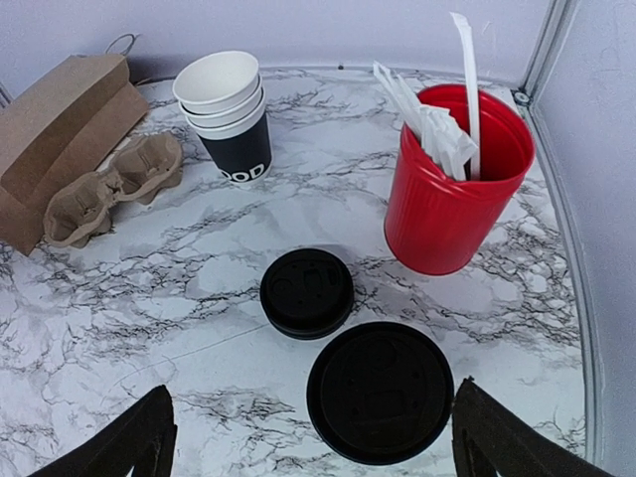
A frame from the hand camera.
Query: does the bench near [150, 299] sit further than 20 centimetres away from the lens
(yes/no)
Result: Yes.
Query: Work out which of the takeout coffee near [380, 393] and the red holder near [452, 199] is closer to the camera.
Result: The takeout coffee is in front.
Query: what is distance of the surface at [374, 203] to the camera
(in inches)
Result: It's 14.9 inches away.
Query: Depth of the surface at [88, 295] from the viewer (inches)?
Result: Its depth is about 13.8 inches.
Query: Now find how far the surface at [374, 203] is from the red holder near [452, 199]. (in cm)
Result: approx 16.2 centimetres
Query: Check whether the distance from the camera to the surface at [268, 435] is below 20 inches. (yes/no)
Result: Yes.
